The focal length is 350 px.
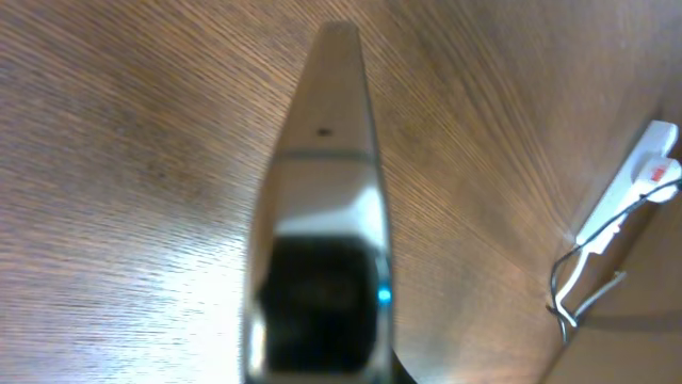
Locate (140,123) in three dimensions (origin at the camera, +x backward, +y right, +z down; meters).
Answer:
(-0.129, -0.076, -0.026)

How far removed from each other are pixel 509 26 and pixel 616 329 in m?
0.811

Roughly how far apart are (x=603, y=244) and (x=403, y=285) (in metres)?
0.405

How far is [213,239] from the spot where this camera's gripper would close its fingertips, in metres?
0.094

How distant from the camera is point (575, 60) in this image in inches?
11.84

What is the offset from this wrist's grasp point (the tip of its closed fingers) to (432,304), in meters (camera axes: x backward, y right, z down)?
(-0.226, 0.085, 0.070)

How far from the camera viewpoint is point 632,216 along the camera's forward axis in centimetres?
66.0

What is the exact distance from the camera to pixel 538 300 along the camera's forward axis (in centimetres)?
51.3

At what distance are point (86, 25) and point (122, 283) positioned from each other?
0.101 meters

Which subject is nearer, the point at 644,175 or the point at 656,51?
the point at 656,51

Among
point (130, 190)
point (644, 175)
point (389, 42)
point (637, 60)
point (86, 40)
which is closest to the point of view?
point (86, 40)

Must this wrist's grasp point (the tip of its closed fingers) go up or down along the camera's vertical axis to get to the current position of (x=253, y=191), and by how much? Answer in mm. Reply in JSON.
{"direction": "up", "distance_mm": 34}

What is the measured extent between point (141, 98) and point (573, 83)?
0.349m

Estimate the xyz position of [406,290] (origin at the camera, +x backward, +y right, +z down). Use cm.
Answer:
(-28.5, 5.4, 8.0)

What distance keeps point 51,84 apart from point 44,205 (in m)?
0.043

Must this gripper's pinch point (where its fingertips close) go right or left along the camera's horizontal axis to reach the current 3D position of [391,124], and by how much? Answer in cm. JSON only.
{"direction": "right", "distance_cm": 3.0}

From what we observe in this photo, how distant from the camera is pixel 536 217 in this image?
384 mm

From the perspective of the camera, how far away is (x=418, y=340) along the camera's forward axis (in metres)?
0.334

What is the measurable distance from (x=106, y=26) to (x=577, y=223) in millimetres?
554

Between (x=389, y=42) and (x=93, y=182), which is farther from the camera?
(x=389, y=42)

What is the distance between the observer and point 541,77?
0.915ft

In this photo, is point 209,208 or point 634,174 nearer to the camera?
point 209,208

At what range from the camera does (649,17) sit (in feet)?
1.163

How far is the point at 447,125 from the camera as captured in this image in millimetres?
233

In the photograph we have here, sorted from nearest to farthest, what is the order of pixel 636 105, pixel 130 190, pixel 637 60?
1. pixel 130 190
2. pixel 637 60
3. pixel 636 105

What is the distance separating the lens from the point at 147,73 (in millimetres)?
124

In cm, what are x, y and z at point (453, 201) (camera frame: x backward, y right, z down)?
(-27.3, 8.8, 0.6)
